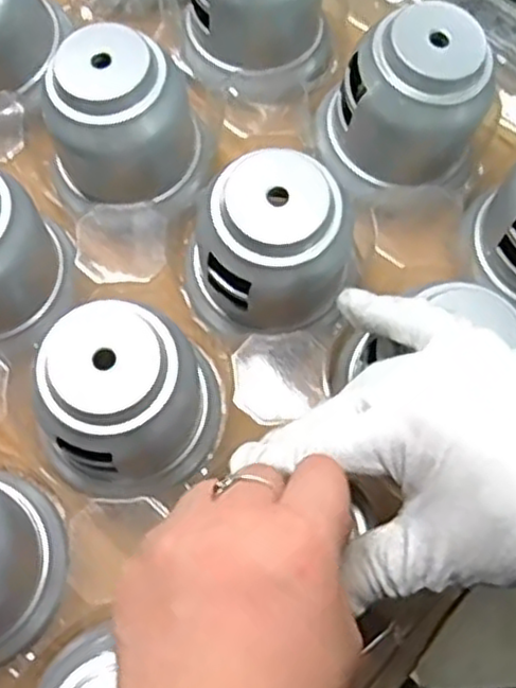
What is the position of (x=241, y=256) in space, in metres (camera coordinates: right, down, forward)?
(-0.008, -0.039, 0.342)

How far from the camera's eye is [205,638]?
207mm

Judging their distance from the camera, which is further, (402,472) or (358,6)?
(358,6)

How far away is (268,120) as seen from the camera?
1.418 feet

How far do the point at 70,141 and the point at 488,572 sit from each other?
0.28m

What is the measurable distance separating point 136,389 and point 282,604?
0.13m

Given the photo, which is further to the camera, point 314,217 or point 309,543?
point 314,217

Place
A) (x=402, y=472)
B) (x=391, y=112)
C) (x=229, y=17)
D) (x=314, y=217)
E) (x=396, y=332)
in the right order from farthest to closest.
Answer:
1. (x=229, y=17)
2. (x=391, y=112)
3. (x=314, y=217)
4. (x=396, y=332)
5. (x=402, y=472)

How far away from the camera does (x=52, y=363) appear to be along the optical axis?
0.32 meters

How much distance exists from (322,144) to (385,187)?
1.73 inches

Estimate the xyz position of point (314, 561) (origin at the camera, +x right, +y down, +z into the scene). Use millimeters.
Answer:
(16, 62, 216)

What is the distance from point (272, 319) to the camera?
0.40 meters

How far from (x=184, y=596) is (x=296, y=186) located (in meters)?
0.20

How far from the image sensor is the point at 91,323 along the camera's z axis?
12.60 inches

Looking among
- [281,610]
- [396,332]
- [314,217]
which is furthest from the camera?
[314,217]

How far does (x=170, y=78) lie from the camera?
0.39 meters

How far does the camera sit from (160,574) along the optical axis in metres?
0.22

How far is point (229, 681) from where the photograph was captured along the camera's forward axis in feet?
0.67

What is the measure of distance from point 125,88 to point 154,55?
2.4 centimetres

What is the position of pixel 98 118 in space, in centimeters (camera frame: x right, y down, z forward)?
(-7.8, -11.0, 37.6)

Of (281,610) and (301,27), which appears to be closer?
(281,610)

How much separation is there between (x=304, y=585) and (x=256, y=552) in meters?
0.02

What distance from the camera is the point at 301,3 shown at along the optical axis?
1.421 feet
